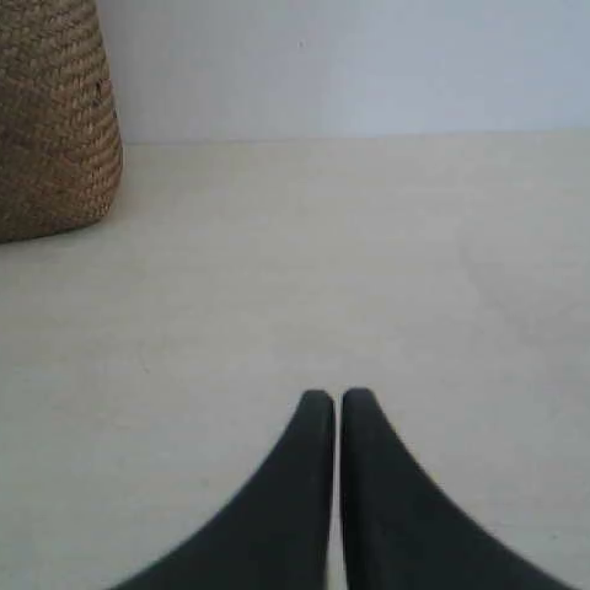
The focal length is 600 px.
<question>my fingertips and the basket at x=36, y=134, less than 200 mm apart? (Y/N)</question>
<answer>N</answer>
